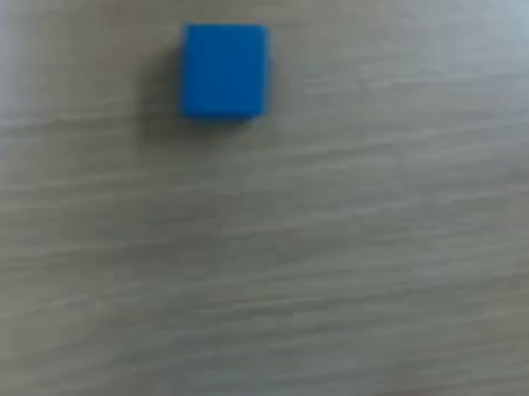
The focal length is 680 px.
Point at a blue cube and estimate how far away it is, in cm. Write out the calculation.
Location: (225, 56)
Opposite edges: (225, 25), (225, 118)
Size in pixels = 118 - 25 = 93 px
Real size: about 2.7 cm
Depth = focal length * real size / size in pixels = 680 * 2.7 / 93 = 19.7 cm
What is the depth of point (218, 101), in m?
0.208
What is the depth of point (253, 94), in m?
0.209
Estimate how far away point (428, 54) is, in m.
0.237
